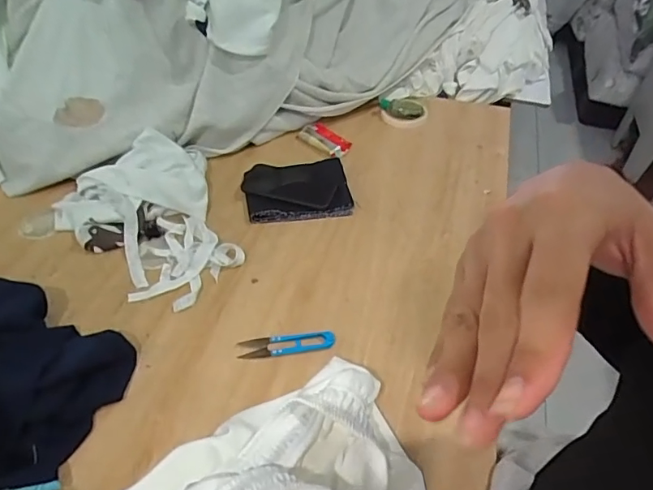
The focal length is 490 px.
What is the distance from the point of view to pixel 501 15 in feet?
3.517

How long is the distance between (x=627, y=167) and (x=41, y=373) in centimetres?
234.2

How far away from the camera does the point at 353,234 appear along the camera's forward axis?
2.535 feet

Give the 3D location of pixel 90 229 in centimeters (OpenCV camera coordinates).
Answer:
(-34.9, -2.3, 71.5)

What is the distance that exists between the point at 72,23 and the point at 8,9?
0.489 ft

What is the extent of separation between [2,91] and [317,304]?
67.2cm

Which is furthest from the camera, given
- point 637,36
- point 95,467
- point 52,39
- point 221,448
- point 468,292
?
point 637,36

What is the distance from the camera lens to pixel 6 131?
824 millimetres

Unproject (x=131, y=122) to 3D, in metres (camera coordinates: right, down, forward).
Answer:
(-0.326, -0.205, 0.812)

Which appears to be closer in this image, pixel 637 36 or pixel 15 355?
pixel 15 355

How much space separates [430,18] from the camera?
1.025 meters

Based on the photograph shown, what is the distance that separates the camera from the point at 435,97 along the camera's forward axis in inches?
41.94

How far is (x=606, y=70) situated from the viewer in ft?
8.056

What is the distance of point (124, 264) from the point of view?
0.711 m

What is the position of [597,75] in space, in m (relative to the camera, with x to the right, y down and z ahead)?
(1.356, -0.847, 2.454)

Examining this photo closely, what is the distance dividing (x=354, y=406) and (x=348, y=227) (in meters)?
0.363

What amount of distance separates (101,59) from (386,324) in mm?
704

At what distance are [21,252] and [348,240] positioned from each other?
1.647ft

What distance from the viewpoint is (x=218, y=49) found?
2.749 ft

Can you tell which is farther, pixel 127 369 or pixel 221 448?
pixel 127 369

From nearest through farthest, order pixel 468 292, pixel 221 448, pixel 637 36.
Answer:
1. pixel 468 292
2. pixel 221 448
3. pixel 637 36

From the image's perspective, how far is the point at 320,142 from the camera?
924mm

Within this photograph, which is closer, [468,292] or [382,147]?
[468,292]
